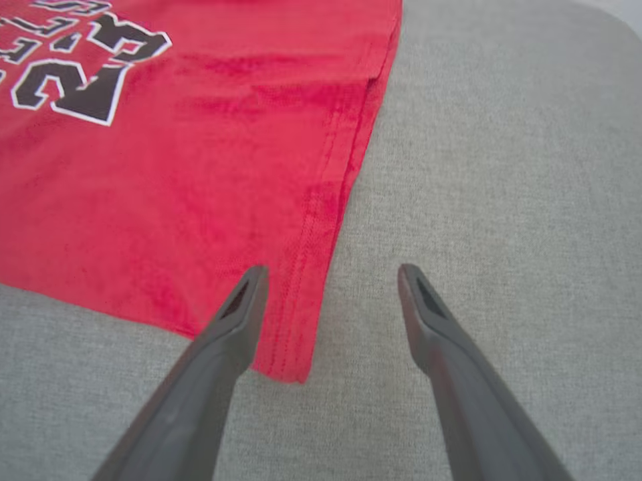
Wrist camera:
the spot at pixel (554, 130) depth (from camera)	0.21 m
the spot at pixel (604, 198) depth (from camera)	0.19 m
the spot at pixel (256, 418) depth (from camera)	0.15 m
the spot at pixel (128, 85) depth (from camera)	0.20 m
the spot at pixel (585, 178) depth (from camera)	0.20 m
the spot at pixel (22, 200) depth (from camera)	0.18 m
